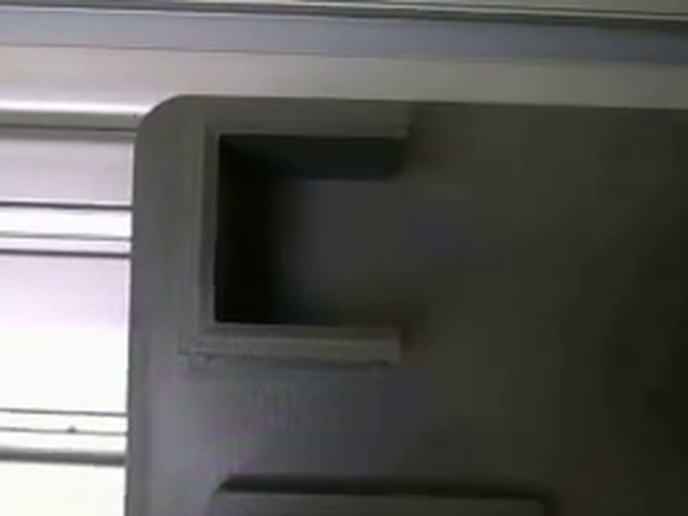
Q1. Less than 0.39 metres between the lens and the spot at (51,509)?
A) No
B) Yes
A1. B

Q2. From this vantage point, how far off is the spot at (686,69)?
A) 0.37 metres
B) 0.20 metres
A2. B

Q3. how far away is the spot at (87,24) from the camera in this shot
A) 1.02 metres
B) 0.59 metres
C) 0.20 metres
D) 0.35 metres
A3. C

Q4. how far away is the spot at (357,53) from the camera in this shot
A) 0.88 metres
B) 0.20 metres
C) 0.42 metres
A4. B

